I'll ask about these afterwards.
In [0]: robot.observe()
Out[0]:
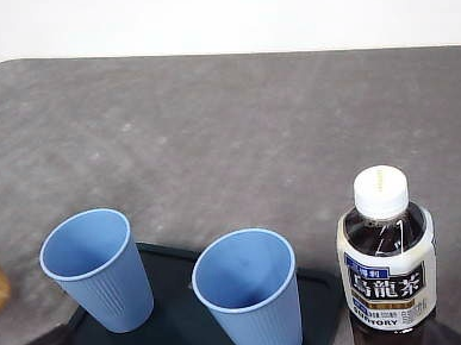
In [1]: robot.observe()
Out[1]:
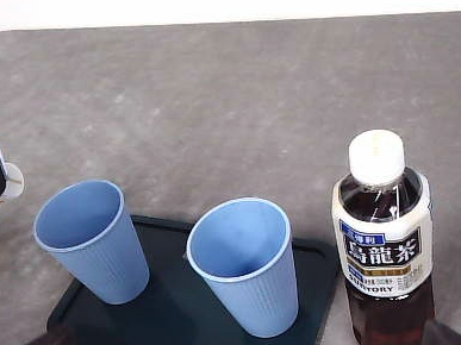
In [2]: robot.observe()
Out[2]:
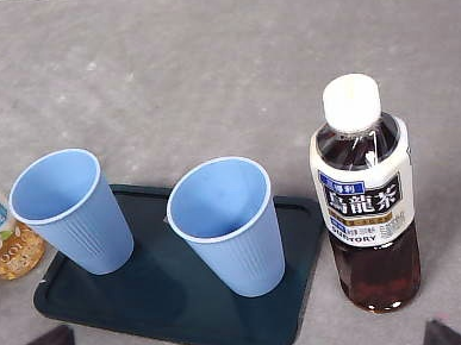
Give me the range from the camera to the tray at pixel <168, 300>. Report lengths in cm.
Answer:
48.5 centimeters
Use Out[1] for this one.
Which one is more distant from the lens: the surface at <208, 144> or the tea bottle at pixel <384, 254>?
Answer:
the surface at <208, 144>
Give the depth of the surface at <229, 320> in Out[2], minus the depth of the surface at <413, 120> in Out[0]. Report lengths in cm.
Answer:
-20.6 centimeters
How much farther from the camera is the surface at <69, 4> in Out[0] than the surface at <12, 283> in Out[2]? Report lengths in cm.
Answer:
38.7 centimeters
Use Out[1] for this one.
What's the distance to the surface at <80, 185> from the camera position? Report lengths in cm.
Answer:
51.0 centimeters
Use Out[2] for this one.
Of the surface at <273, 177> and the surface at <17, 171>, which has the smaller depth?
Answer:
the surface at <273, 177>
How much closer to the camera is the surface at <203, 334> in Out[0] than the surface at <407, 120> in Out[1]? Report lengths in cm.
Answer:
11.4 centimeters
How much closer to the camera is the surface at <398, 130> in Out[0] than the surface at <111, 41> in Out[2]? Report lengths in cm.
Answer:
15.3 centimeters
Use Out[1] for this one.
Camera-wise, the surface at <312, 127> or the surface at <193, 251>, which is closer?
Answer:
the surface at <193, 251>
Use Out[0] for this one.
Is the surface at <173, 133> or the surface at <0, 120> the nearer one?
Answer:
the surface at <173, 133>
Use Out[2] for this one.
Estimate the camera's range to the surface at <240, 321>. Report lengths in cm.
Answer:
45.0 centimeters
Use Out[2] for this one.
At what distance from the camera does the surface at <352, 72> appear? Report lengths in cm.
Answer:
62.2 centimeters
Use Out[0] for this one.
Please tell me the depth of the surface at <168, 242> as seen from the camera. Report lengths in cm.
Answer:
61.0 centimeters
